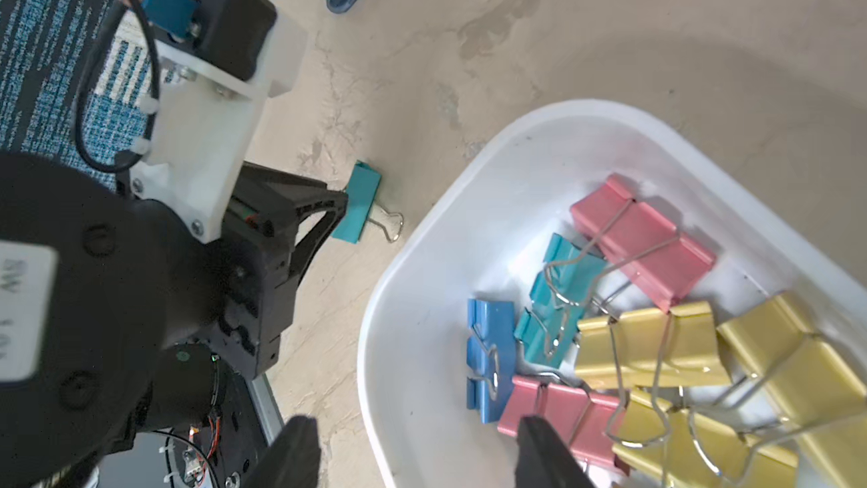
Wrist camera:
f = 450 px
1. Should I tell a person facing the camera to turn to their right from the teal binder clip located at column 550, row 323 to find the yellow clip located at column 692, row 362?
no
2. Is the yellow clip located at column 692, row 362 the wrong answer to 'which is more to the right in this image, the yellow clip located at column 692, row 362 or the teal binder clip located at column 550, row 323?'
no
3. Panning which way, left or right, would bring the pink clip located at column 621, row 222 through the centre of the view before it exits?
right
